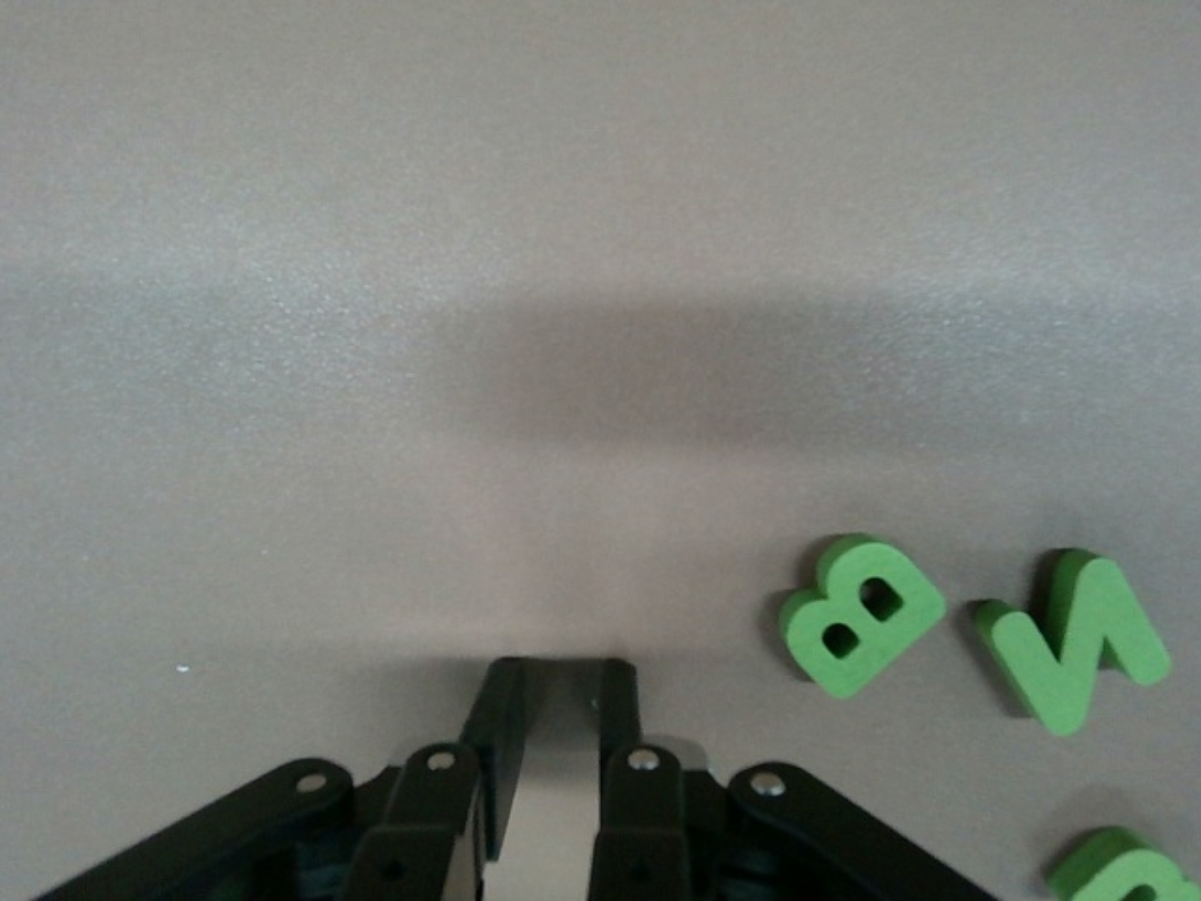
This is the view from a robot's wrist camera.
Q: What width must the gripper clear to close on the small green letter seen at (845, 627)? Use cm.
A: 3 centimetres
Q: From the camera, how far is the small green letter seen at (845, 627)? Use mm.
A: 155 millimetres
